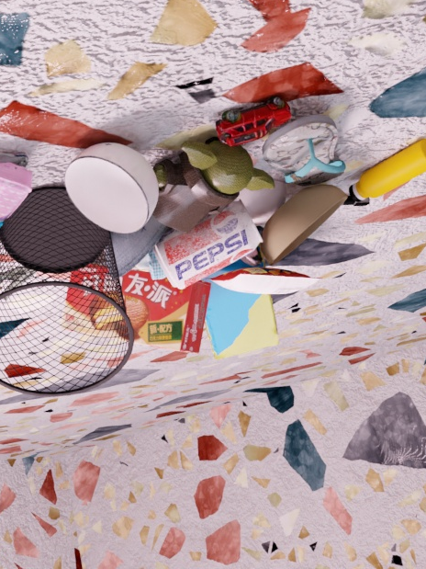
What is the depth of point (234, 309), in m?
1.35
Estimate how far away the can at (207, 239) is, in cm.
114.7
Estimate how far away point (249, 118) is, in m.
0.97
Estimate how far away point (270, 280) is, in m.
1.24
